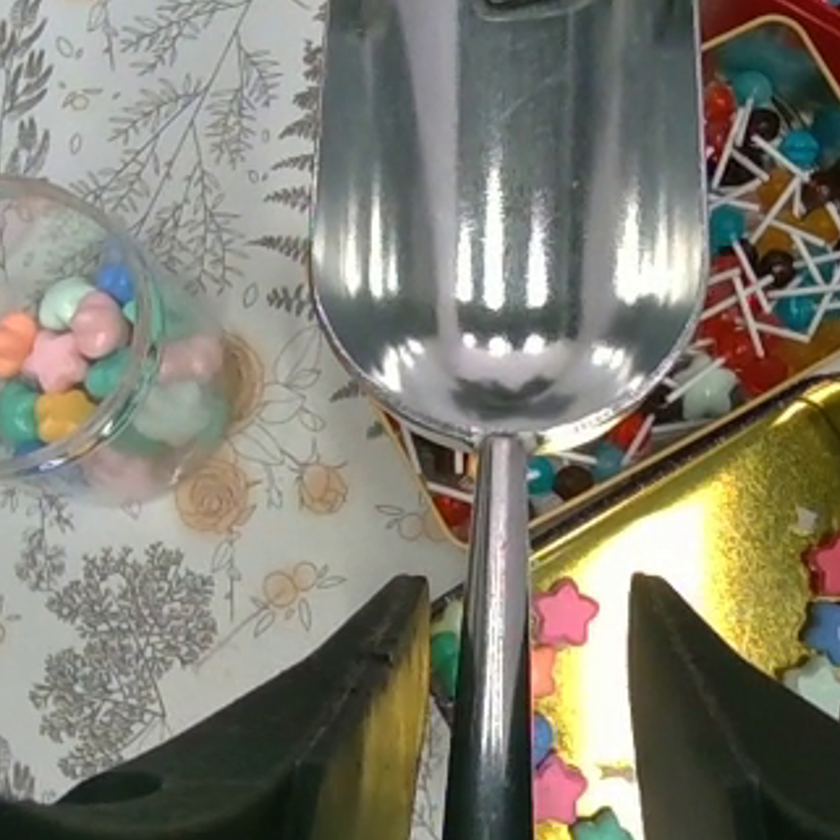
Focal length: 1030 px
In the gripper's forward direction, the gap from the tips to the shiny metal scoop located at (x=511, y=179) measures 52 mm.
In the gripper's forward direction, the gap from the tips to the gold tray located at (x=720, y=519) measures 143 mm.
The TCP must translate sideways to align with the gold tray located at (x=720, y=519), by 67 mm to the right.
The off-center distance of the shiny metal scoop from the gripper centerline is 3 mm to the left.
